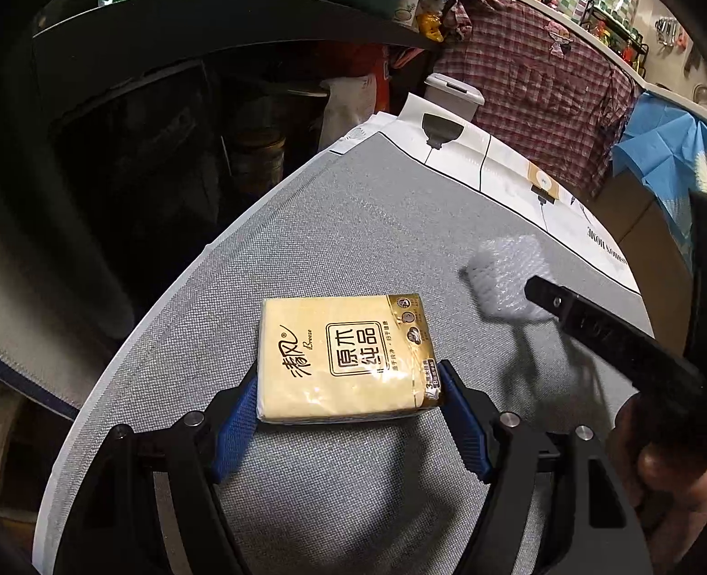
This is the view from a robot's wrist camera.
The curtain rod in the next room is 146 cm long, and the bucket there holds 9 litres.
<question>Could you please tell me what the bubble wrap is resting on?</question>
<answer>The grey surface</answer>
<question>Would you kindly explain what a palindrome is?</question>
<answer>A palindrome is a word or phrase that reads the same forwards and backwards.</answer>
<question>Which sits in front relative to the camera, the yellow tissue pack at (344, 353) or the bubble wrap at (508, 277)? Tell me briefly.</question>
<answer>the yellow tissue pack</answer>
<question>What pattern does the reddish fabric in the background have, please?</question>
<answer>A checked plaid pattern</answer>
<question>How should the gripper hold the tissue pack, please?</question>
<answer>Grip it gently by its sides so the soft pack isn't crushed.</answer>
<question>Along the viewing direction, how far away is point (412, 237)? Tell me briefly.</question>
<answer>Roughly 0.198 m from the viewpoint.</answer>
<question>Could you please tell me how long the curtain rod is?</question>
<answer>146 cm</answer>
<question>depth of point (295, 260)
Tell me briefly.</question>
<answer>0.156 m, roughly.</answer>
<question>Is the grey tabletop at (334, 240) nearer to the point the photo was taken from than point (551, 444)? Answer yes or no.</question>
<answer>no</answer>
